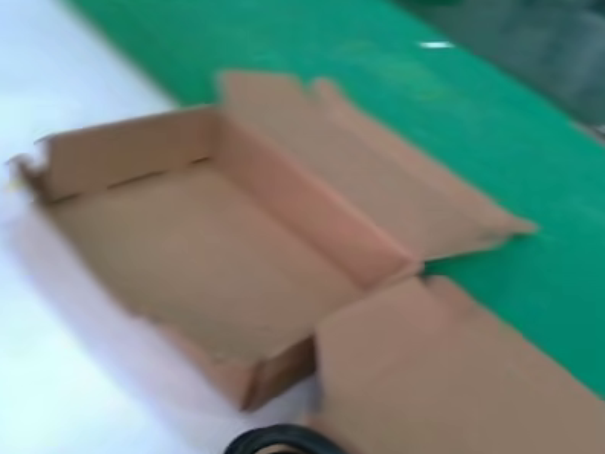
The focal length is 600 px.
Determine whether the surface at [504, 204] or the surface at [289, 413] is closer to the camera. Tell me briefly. The surface at [289, 413] is nearer the lens.
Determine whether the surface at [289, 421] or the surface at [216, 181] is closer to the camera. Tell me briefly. The surface at [289, 421] is nearer the lens.
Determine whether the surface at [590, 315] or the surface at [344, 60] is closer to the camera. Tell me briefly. The surface at [590, 315] is nearer the lens.
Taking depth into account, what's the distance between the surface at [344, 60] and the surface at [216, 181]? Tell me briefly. Roughly 39.3 cm in a straight line.
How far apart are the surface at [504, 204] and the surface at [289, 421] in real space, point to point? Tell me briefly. My estimate is 40.6 cm.
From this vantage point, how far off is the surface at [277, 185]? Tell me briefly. It's 54.5 cm away.
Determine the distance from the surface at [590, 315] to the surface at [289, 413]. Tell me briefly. Somewhere around 32.6 cm.
